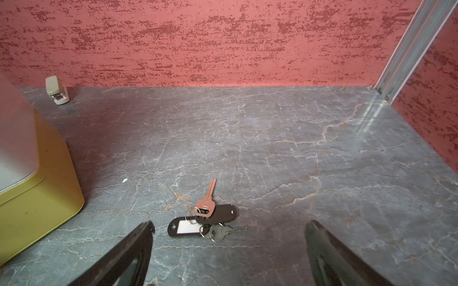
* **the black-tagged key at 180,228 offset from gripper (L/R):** Left: 2.1 inches
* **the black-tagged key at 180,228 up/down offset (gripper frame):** Down: 3.2 inches
